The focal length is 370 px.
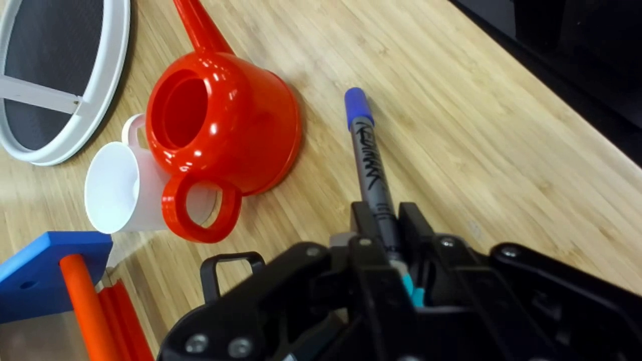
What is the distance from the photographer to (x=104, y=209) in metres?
0.31

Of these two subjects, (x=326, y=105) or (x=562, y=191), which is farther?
(x=326, y=105)

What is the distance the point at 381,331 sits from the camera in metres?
0.08

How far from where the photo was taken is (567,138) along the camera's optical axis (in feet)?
0.71

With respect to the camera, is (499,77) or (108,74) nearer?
(499,77)

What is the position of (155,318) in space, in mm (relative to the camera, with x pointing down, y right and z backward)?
(140, -169, -378)

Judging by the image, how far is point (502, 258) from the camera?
0.12 m

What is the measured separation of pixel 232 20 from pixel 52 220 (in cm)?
38.0

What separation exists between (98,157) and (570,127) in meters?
0.35

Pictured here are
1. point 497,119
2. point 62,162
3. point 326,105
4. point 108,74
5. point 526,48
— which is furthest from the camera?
point 526,48

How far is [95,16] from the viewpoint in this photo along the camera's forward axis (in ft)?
1.46

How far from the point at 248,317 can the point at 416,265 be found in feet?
0.27

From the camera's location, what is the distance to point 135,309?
397 mm

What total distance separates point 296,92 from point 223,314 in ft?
0.81

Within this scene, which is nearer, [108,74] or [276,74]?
[276,74]

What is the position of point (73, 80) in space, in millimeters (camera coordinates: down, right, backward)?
(-126, -308, -458)

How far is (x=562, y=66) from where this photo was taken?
2.760 ft

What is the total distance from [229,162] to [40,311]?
0.32 meters

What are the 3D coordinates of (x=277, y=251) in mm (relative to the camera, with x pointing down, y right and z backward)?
(58, -36, -305)

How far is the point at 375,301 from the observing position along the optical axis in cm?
9.0

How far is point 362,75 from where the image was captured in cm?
28.3

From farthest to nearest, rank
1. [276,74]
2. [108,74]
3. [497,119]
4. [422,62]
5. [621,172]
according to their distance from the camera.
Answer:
[108,74] → [276,74] → [422,62] → [497,119] → [621,172]

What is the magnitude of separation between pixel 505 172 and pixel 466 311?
16.0 centimetres
